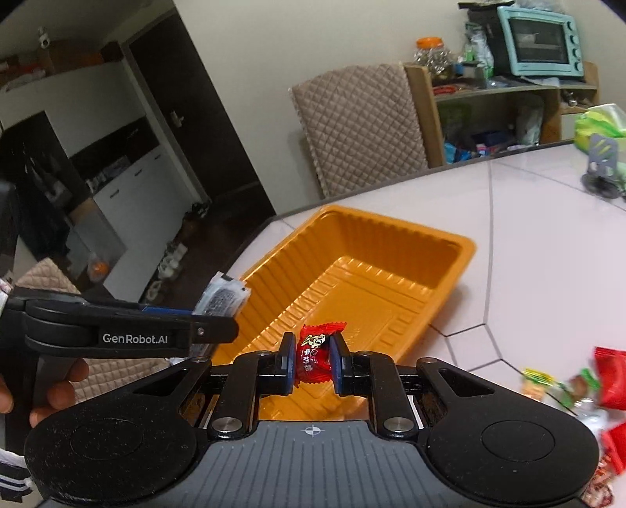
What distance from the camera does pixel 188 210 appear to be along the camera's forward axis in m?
2.758

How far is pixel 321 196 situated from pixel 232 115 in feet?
1.922

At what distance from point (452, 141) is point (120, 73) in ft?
9.572

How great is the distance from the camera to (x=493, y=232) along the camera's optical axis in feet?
1.103

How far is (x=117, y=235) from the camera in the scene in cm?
179.1

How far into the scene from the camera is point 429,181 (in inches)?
19.07

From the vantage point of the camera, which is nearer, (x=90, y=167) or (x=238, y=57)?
(x=238, y=57)

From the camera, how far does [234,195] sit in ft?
9.546

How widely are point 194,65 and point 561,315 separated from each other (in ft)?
9.842

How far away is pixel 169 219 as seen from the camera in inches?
95.83

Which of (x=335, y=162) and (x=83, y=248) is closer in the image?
(x=335, y=162)

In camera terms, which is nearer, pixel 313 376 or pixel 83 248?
pixel 313 376

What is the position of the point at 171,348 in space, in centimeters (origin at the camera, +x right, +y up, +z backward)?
(-6.9, -3.9, -13.0)

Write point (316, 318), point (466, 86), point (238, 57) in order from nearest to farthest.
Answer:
point (316, 318), point (466, 86), point (238, 57)

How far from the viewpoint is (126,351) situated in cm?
10.8

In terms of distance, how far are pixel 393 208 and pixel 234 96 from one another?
3.358 feet

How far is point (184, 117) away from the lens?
95.70 inches

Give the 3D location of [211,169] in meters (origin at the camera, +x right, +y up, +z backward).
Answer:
(-1.045, 1.044, -2.795)

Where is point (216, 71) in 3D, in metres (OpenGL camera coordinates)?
(-0.413, 0.859, -1.004)

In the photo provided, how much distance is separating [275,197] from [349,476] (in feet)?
4.801

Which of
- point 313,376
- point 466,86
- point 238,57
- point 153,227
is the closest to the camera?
point 313,376

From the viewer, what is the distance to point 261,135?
1.218 meters

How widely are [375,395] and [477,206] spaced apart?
415 mm
